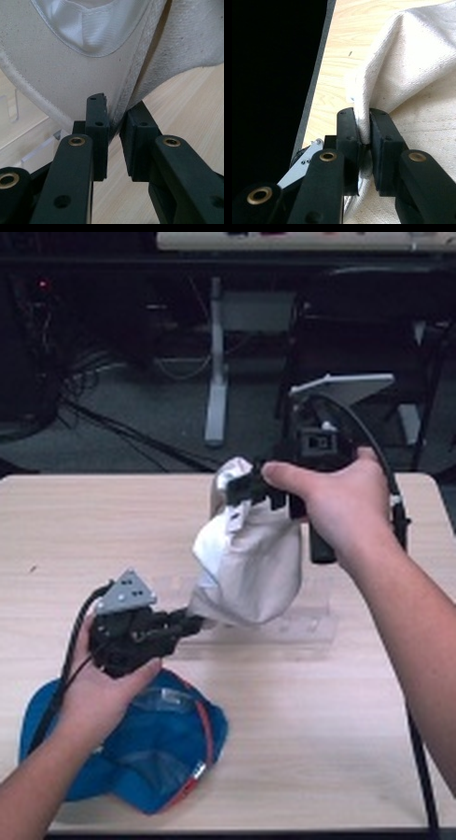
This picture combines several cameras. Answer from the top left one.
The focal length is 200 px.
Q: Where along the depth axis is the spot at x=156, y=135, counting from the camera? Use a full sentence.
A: The spot at x=156, y=135 has a depth from the camera of 8.4 cm.
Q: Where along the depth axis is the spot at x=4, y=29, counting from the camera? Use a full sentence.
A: The spot at x=4, y=29 appears at a camera distance of 12.9 cm.
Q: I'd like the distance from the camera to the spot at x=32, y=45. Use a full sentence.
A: Looking through the camera, the spot at x=32, y=45 is about 14.1 cm away.
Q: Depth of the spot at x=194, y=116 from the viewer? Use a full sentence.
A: The distance between the lens and the spot at x=194, y=116 is 30.9 cm.
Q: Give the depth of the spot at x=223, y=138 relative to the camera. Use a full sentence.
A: Seen from the camera, the spot at x=223, y=138 lies at a depth of 29.0 cm.
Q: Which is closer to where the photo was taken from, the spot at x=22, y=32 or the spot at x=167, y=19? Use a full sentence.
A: Between the spot at x=22, y=32 and the spot at x=167, y=19, the one closer to the camera is the spot at x=167, y=19.
